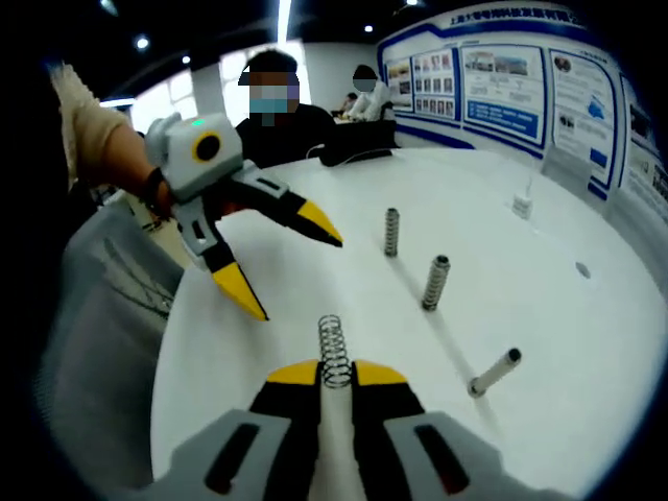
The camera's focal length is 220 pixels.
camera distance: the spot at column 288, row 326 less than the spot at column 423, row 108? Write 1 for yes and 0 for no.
1
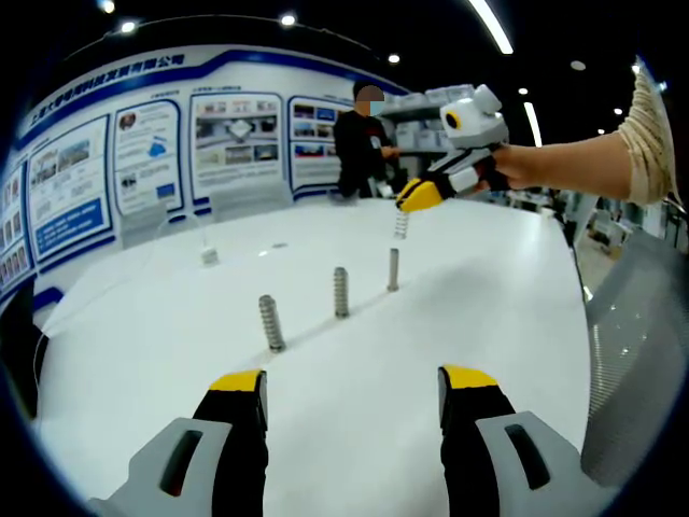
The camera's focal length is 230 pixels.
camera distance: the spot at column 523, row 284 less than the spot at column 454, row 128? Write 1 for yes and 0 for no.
0
